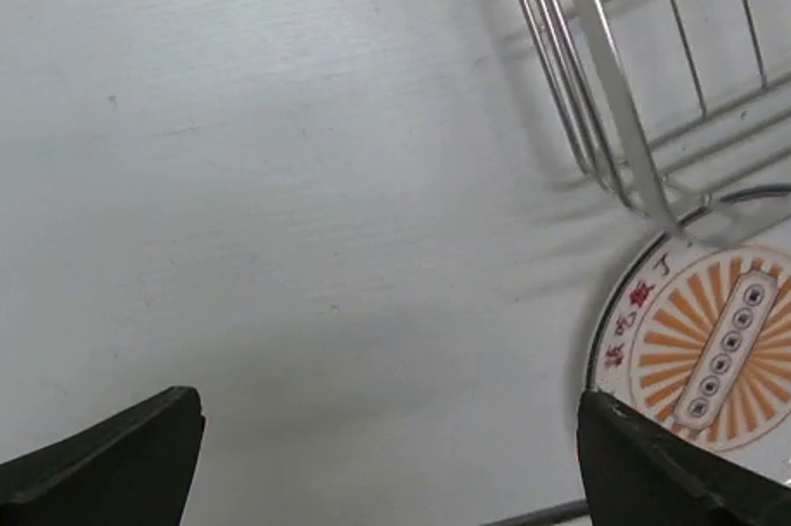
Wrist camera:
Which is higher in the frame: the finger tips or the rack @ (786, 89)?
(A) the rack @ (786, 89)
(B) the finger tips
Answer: A
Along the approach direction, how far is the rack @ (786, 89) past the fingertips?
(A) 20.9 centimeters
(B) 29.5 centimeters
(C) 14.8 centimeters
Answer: A
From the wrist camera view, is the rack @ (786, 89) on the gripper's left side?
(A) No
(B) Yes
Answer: A
